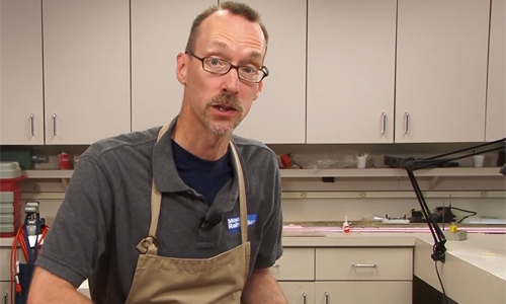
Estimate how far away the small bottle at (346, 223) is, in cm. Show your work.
Edges: (345, 216), (349, 232)
True size ≈ 9.4 cm
Size in pixels = √((349 - 345)² + (232 - 216)²) = 16 px
Focal length ≈ 420 px
Distance = focal length × true size / size in pixels = 420 × 9.4 / 16 = 246.8 cm
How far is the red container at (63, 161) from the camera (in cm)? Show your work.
Edges: (64, 151), (64, 169)
True size ≈ 11.5 cm
Size in pixels = 169 - 151 = 18 px
Distance = focal length × true size / size in pixels = 420 × 11.5 / 18 = 268.3 cm
